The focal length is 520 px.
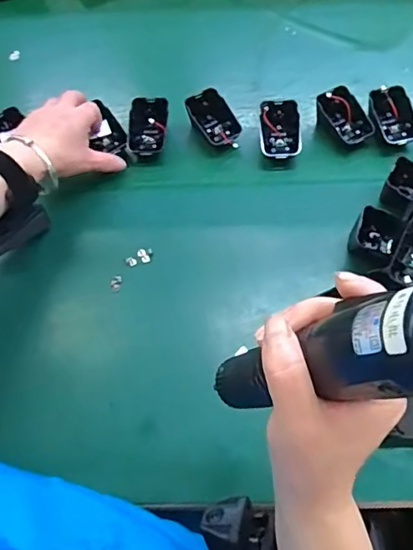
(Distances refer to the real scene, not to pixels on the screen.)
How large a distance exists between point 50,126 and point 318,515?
1.321 feet

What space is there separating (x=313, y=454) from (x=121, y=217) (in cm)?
35.6

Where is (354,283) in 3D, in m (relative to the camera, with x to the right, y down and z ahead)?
(0.071, 0.003, 0.250)

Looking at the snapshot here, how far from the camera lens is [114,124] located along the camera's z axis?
1.932 feet

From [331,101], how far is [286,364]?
0.418m

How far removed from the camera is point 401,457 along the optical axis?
430 mm

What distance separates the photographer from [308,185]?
56.0cm

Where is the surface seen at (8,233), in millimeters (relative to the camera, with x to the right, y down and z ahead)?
(-186, -42, 488)

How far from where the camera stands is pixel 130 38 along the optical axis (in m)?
0.776

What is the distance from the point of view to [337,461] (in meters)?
0.257

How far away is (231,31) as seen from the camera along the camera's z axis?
747mm

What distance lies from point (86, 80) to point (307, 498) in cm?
74.9

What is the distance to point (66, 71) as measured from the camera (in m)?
0.821

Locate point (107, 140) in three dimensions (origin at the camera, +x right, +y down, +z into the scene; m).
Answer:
(-0.114, -0.159, 0.584)

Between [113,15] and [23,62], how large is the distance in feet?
0.564

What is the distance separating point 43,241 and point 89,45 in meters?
0.414

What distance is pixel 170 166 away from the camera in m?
0.582

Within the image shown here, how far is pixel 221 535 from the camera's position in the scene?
13.00 inches
